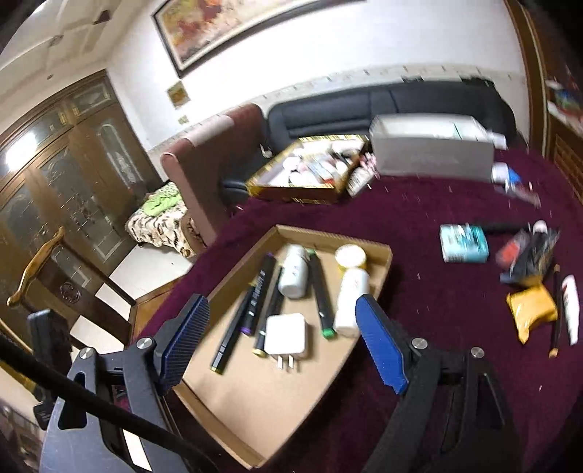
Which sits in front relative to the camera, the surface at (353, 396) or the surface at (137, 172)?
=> the surface at (353, 396)
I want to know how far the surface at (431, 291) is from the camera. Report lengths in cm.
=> 23.5 cm
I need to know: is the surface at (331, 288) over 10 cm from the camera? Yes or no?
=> yes
